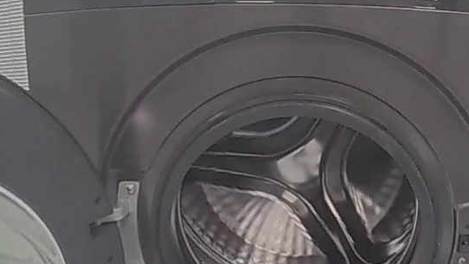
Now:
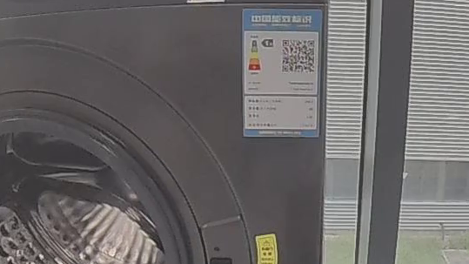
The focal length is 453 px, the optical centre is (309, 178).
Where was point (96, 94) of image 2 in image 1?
[384, 85]
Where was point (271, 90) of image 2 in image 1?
out of view
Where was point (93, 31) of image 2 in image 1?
[392, 27]
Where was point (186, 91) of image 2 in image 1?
out of view
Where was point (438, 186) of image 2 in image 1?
out of view
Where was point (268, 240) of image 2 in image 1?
out of view
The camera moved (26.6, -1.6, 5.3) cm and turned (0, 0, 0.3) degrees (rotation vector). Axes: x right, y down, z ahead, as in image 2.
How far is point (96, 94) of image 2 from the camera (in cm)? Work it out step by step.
Match in image 1: (384, 85)
Lens distortion: too large to triangulate
Depth: about 38.4 cm
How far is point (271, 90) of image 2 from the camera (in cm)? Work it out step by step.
Match in image 1: out of view, so can't triangulate
Depth: about 38.1 cm
